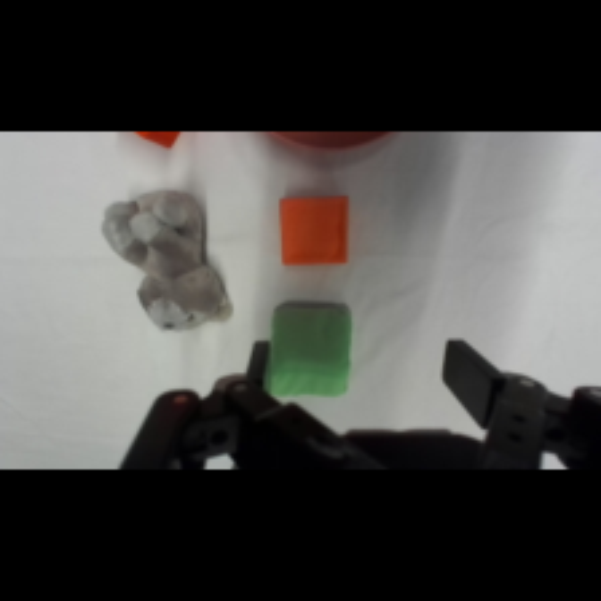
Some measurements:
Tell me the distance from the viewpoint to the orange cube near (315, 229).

27.0 centimeters

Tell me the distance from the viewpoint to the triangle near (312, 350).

31.4 centimeters

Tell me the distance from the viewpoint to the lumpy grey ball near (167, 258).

28.1 centimeters

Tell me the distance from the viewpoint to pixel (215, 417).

9.7 centimeters

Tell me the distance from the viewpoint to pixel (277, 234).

32.3 centimeters

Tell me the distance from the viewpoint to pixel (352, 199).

31.2 centimeters

